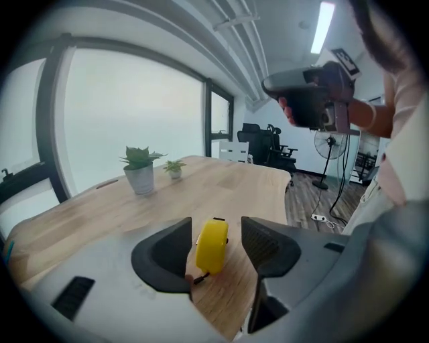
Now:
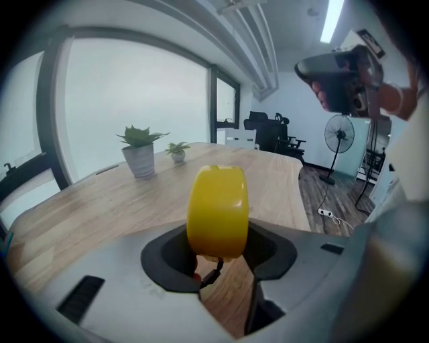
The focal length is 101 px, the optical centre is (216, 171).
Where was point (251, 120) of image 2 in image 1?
[244, 131]
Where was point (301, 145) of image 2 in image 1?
[293, 154]
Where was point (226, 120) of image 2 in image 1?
[220, 132]
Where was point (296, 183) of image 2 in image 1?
[282, 197]
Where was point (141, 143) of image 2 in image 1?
[142, 164]
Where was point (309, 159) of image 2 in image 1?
[301, 166]
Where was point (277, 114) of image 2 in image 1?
[269, 125]
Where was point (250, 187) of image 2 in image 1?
[240, 203]
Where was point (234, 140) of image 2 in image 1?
[228, 152]
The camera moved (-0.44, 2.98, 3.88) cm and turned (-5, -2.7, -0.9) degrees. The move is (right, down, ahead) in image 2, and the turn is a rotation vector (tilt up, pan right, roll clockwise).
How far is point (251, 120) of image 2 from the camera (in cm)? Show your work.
Same point in image 1: (244, 131)
Lens distortion: too large to triangulate
Depth by eye ~ 148.1 cm
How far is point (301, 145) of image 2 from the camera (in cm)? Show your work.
Same point in image 1: (293, 154)
Lens distortion: too large to triangulate
Depth by eye ~ 211.7 cm
